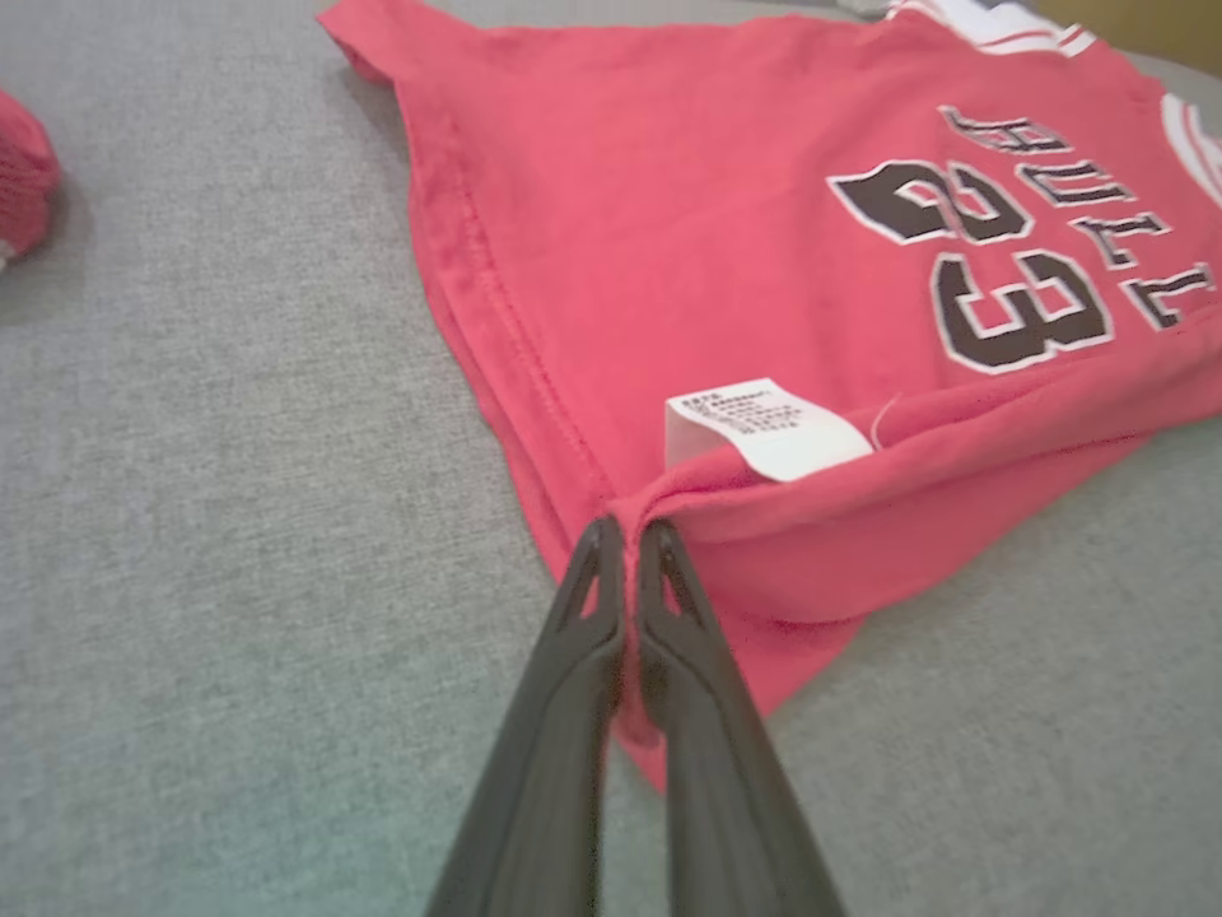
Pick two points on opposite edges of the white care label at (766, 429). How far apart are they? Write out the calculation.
Real size ~ 3.9 cm
Edge pixels: (665, 416), (867, 442)
Apparent size = sqrt((867 - 665)**2 + (442 - 416)**2) = 204 px
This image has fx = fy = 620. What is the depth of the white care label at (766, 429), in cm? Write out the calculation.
Depth = focal length * real size / apparent size = 620 * 3.9 / 204 = 11.9 cm
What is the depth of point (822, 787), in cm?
12.8
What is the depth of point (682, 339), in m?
0.162
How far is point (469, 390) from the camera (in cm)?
14.7
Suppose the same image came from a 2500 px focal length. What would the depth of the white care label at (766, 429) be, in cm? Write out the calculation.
Depth = focal length * real size / apparent size = 2500 * 3.9 / 204 = 47.8 cm
